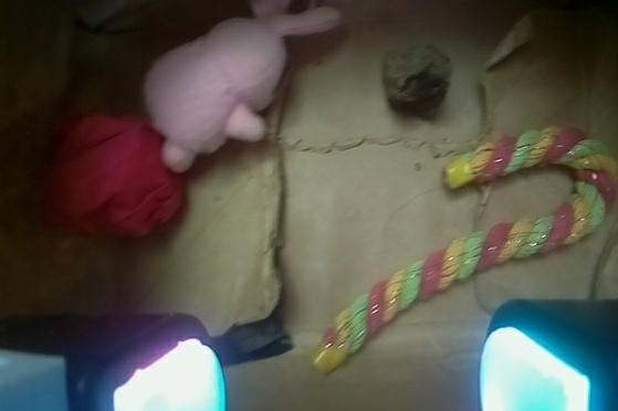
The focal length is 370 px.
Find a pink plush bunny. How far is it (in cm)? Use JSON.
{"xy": [216, 76], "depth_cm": 15.1}
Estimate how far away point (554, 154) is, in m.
0.169
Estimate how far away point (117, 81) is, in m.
0.190
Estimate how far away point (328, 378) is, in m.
0.183
